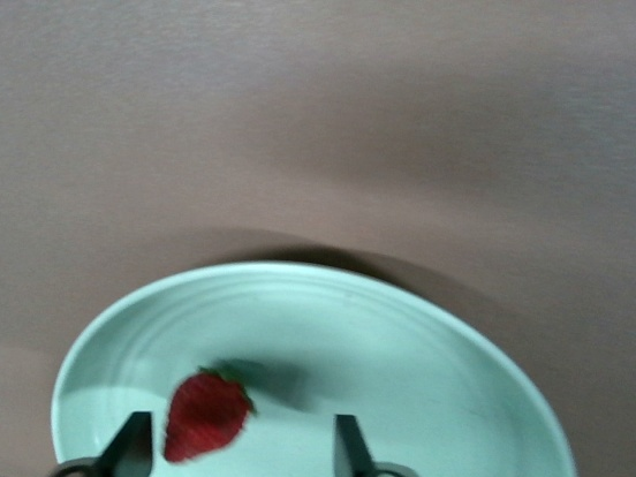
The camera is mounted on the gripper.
The red strawberry - up or down from the gripper's centerline in the wrist image?
=> Move up in the image.
The pale mint-green plate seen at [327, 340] - up or down from the gripper's centerline in the wrist image?
=> Move up in the image.
How far must I translate sideways so my jaws align with the red strawberry?
=> Around 10 mm left.
Which way should the end effector shift to line up with the pale mint-green plate, left or right?
=> Should be right.
What's the camera's distance to the red strawberry?
=> The red strawberry sits about 153 mm away.
